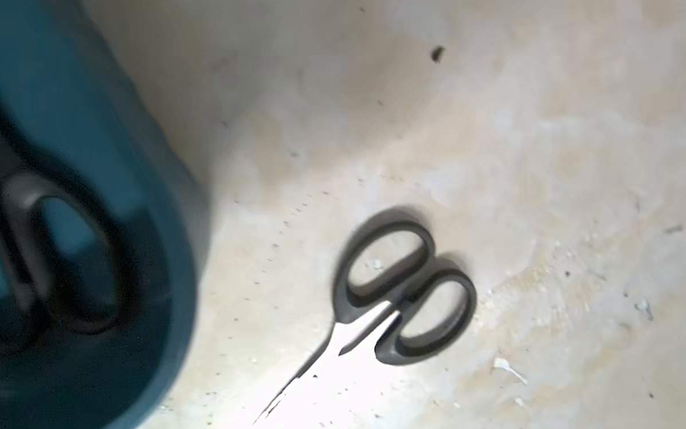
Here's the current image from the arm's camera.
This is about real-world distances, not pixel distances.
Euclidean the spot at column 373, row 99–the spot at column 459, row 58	3 cm
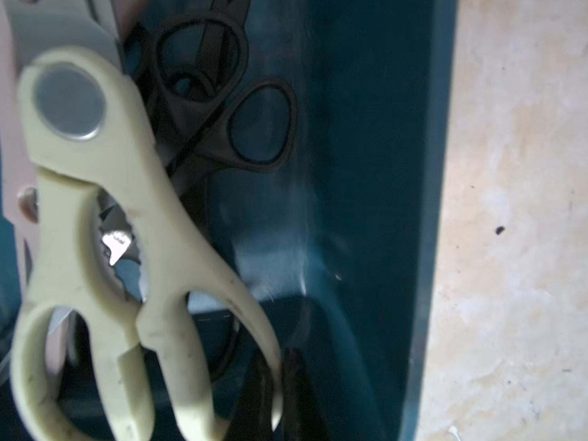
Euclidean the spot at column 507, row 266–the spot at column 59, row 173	22 cm
